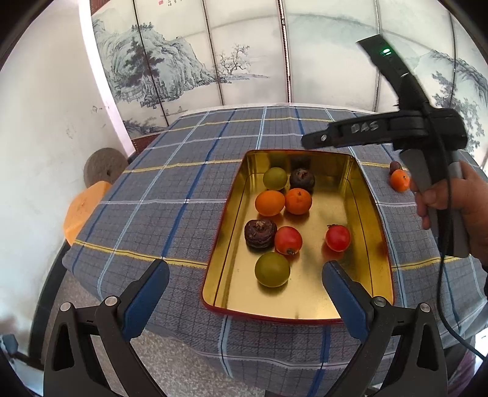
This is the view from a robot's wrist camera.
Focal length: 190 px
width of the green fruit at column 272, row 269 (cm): 3.6
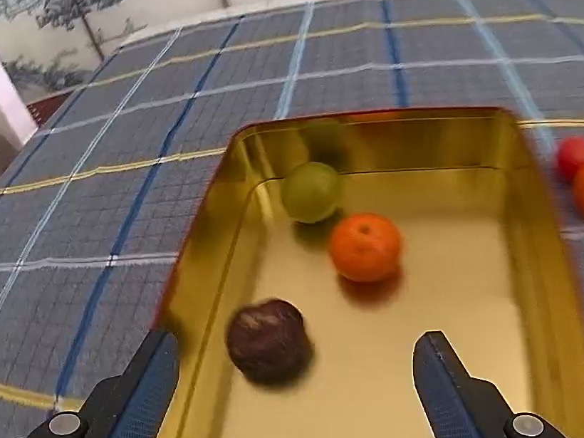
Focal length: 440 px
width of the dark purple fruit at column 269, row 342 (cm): 3.9
